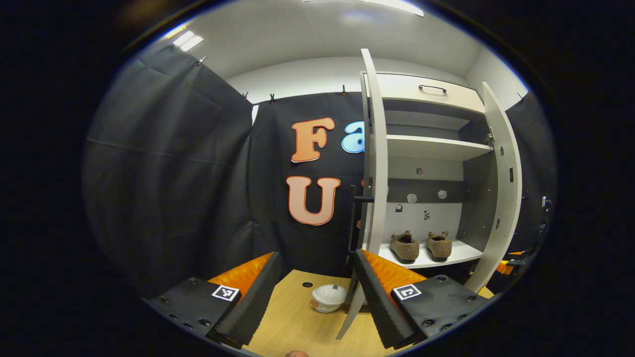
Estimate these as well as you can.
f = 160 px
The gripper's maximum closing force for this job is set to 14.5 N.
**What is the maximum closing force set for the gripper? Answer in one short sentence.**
The maximum closing force is set to 14.5 N.

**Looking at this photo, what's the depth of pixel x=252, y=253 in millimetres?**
761

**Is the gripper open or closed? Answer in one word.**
Open

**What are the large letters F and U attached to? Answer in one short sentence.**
The large letters are on a black curtain or cloth.

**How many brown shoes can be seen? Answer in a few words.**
Two brown shoes

